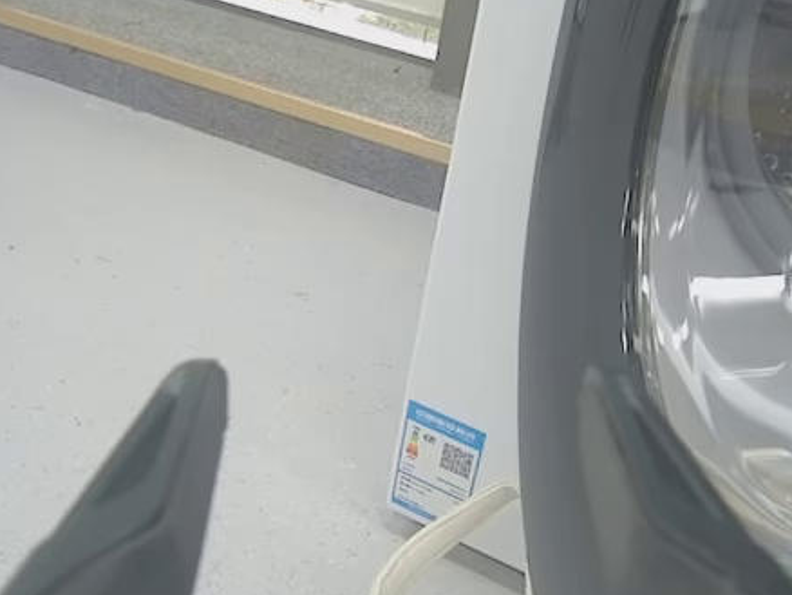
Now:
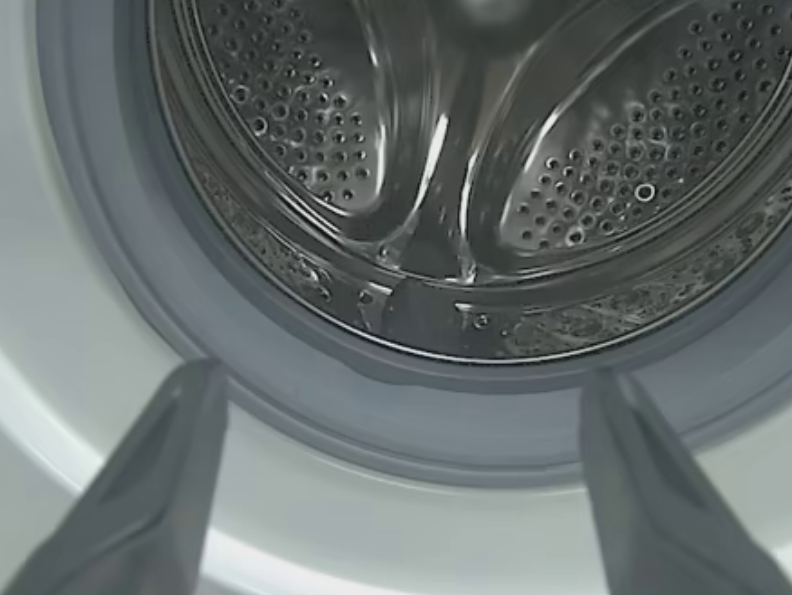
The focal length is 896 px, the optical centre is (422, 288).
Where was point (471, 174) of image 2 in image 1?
out of view
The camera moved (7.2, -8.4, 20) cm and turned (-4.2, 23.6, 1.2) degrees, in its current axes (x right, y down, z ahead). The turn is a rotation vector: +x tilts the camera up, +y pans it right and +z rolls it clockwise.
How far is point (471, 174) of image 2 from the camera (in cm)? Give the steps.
Same point in image 1: out of view, so can't triangulate
Depth by eye ~ 66.8 cm
